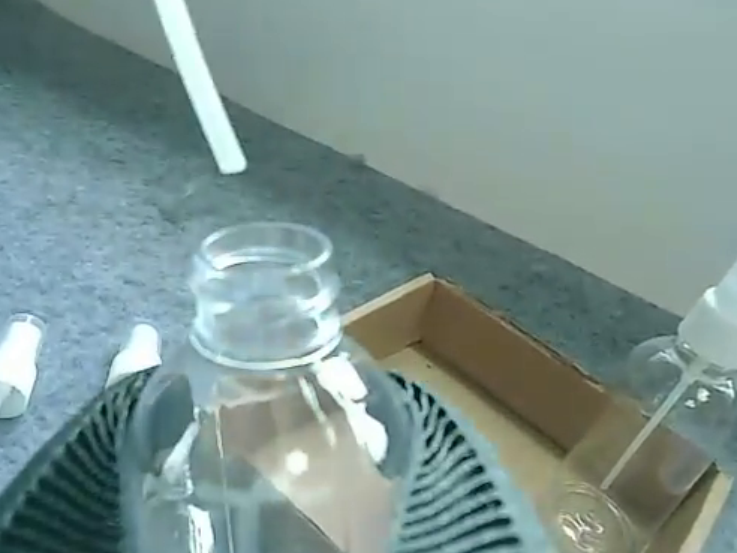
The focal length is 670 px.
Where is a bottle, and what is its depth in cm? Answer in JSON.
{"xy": [265, 442], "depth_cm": 9.6}
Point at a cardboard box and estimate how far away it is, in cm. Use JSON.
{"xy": [526, 397], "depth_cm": 32.0}
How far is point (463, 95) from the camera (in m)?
0.47
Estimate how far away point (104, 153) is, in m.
0.46
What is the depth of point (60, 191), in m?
0.41
